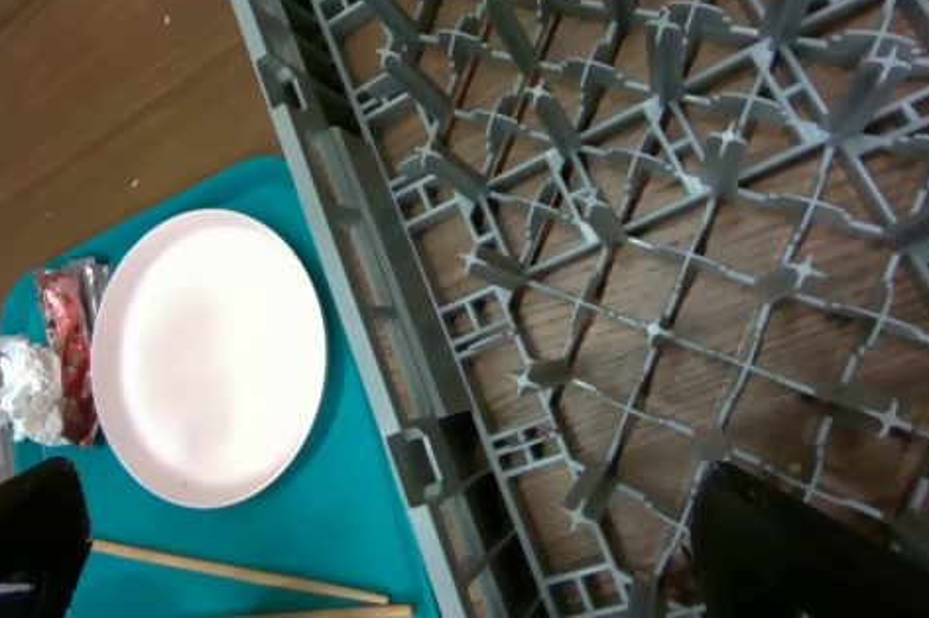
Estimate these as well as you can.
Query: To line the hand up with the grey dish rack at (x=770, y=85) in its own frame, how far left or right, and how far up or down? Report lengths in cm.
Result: 17.4 to the right, 2.4 up
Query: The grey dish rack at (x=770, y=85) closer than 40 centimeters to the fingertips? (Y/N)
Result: Y
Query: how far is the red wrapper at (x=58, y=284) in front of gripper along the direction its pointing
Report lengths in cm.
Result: 33.4
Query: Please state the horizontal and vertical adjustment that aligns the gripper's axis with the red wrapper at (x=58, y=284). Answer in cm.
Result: 23.7 to the left, 13.3 down
